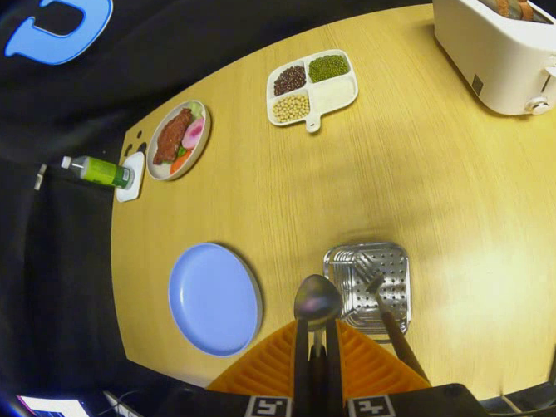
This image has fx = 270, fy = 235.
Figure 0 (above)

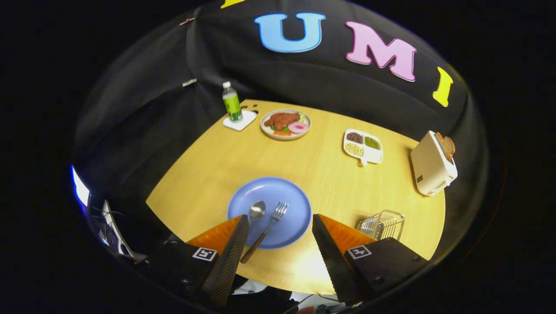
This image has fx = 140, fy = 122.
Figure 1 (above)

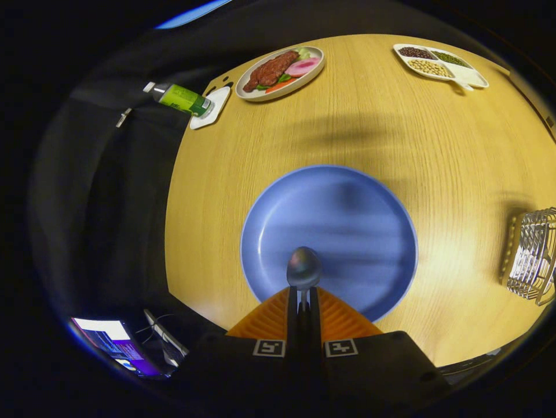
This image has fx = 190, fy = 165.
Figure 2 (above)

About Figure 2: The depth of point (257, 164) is 30 centimetres.
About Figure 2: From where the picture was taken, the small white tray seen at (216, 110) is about 41 centimetres away.
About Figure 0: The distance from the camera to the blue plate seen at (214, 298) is 42 centimetres.
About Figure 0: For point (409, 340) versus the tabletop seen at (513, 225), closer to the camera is the tabletop seen at (513, 225).
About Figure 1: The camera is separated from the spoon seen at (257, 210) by 33 centimetres.
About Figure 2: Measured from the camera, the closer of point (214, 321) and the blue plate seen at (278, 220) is the blue plate seen at (278, 220).
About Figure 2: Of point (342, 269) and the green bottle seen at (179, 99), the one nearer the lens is point (342, 269).
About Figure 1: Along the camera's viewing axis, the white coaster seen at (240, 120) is 61 centimetres out.
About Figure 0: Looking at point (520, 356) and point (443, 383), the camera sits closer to point (520, 356).
